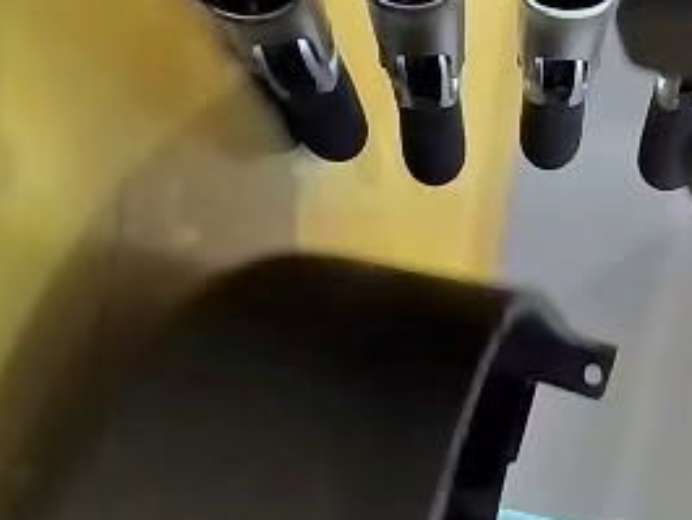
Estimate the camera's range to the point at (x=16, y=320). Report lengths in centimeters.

12.3 cm

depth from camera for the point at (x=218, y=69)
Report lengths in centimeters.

15.3 cm

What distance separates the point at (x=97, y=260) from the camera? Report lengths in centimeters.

13.5 cm

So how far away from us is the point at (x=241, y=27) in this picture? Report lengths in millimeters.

131 mm

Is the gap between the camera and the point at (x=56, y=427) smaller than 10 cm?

No

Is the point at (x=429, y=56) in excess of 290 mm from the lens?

No

